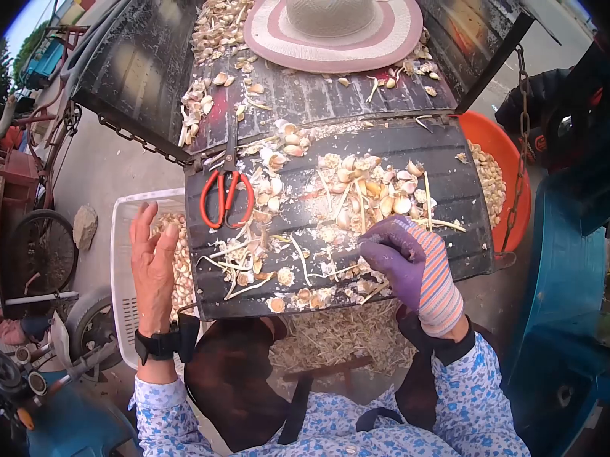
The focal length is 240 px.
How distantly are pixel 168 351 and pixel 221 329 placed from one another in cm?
18.7

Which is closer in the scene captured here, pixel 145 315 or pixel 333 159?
pixel 145 315

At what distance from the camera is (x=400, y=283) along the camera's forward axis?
19.9cm

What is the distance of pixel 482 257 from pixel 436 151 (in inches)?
7.92

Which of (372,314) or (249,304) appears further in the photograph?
(372,314)

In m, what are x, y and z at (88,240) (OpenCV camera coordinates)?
(-1.217, 0.059, 0.893)

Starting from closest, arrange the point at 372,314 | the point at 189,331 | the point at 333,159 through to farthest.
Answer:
the point at 189,331 → the point at 333,159 → the point at 372,314

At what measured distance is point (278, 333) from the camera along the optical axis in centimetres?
68.6

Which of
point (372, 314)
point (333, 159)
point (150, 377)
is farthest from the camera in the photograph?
point (372, 314)

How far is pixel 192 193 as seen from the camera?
0.397 m

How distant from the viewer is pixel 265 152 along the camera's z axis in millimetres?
369

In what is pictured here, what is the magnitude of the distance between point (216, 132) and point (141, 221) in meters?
0.222

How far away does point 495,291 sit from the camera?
666 mm

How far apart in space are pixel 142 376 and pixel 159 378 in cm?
2.8

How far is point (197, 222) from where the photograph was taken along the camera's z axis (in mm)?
388

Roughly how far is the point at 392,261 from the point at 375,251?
0.83 inches

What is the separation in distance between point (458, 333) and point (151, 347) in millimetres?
342

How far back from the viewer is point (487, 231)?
31.9cm

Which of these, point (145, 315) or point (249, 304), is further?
point (249, 304)

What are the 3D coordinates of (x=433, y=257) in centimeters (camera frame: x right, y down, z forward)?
(11.6, 2.6, 18.9)

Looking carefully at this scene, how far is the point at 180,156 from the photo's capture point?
0.384m

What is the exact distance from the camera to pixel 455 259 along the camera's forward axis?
1.059 feet

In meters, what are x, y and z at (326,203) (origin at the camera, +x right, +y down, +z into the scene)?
(0.033, -0.038, 0.355)
